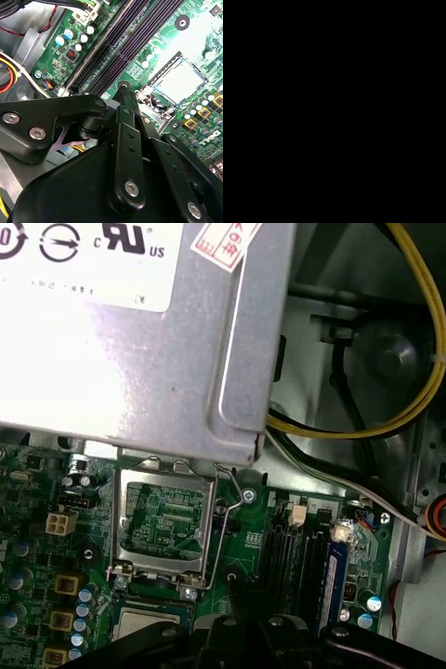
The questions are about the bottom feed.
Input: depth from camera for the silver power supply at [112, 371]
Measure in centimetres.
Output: 5.2 cm
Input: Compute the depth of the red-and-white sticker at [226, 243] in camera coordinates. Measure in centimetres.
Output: 5.3 cm
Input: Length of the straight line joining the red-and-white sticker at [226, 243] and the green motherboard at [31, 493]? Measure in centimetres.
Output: 17.9 cm
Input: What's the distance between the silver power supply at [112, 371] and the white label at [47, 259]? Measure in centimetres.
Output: 1.9 cm
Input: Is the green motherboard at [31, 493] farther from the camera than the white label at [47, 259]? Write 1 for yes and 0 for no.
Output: 1
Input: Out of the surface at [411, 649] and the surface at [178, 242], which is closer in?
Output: the surface at [178, 242]
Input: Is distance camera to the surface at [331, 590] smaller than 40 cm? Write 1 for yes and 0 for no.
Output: 1
